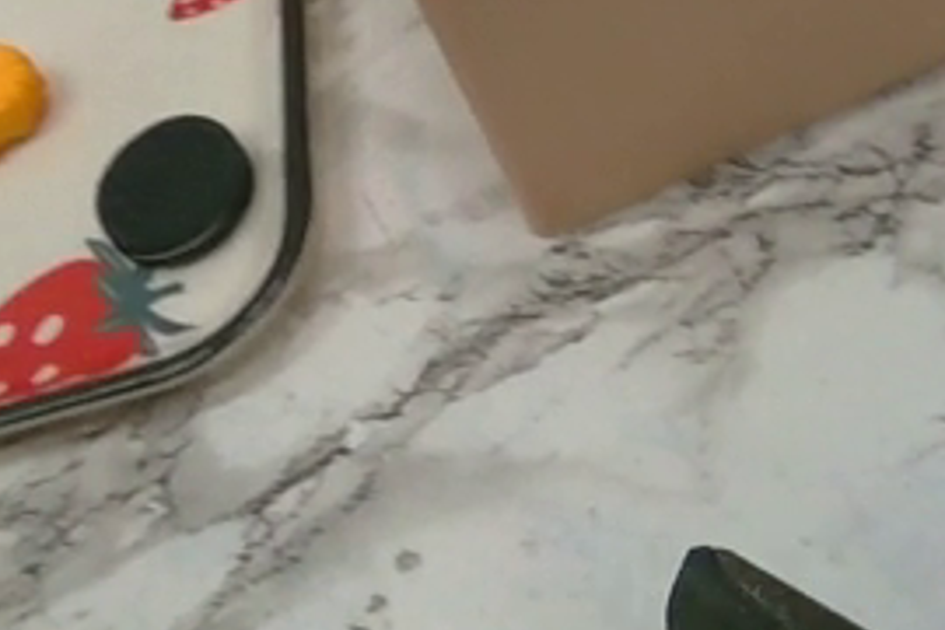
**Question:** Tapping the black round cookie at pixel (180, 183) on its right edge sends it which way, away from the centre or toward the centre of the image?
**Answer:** away from the centre

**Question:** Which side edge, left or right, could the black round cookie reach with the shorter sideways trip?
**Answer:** left

